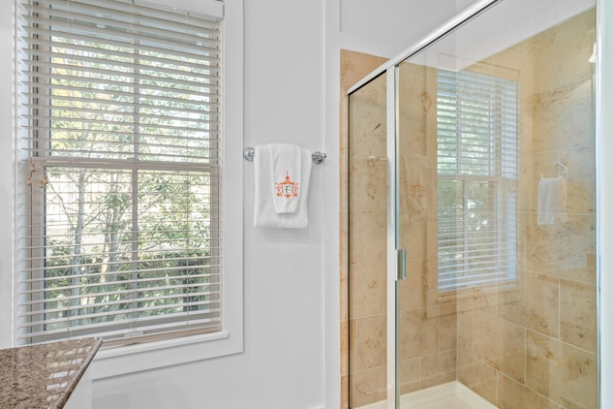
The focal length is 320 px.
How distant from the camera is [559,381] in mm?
1169

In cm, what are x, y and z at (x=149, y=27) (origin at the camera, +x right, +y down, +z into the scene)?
(-65, -74, 134)

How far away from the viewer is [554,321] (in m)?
1.14

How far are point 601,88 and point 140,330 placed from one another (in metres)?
1.64

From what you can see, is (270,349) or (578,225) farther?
(270,349)

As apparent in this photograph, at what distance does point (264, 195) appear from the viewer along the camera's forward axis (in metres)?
1.48

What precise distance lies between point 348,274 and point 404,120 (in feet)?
2.68

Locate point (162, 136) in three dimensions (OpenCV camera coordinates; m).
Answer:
(-0.61, -0.29, 1.35)

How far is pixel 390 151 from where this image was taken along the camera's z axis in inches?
56.2

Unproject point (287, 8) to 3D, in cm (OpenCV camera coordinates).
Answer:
(-9, -95, 156)

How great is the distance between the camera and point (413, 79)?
136 cm

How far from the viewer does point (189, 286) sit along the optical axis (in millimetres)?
1378

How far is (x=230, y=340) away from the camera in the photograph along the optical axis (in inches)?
56.8

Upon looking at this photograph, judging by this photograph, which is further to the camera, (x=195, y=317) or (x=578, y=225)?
(x=195, y=317)

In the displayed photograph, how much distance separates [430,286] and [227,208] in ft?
3.24

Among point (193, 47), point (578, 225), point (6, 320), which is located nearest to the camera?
point (578, 225)

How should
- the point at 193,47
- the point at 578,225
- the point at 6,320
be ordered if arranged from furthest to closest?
the point at 193,47 > the point at 6,320 > the point at 578,225

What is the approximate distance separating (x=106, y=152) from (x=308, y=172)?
2.78 feet

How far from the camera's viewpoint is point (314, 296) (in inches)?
63.8

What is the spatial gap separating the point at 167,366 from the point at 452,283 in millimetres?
1299

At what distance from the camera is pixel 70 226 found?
1240mm

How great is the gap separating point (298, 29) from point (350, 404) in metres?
1.93
